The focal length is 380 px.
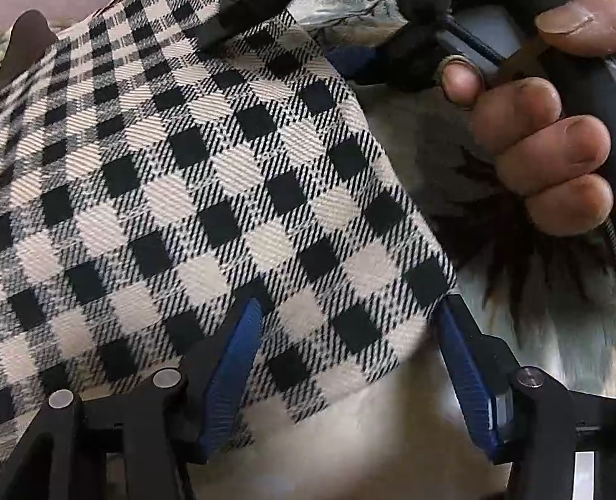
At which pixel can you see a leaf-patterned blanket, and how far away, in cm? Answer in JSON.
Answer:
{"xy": [354, 464], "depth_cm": 10.6}

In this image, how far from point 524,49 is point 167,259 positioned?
13.1 centimetres

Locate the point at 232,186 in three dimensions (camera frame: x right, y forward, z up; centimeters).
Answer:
(-2.7, 13.2, 2.2)

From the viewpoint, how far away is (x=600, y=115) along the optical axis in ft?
0.248

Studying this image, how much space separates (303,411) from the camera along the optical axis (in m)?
0.116

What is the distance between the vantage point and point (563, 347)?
11.8 cm

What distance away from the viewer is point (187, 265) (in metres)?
0.124

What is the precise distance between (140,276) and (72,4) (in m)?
0.435

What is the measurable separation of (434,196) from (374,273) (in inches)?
2.01

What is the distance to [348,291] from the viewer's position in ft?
0.414

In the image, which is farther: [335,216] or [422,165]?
[422,165]

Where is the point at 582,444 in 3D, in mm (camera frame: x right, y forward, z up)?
(58, 60, -46)

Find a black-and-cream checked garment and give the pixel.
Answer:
(155,185)

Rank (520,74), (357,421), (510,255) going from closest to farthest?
(520,74) → (357,421) → (510,255)

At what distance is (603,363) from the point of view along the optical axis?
110mm

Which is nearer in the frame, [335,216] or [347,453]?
[347,453]

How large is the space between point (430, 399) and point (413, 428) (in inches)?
0.43

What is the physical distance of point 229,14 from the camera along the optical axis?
13.5cm

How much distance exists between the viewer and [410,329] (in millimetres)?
122
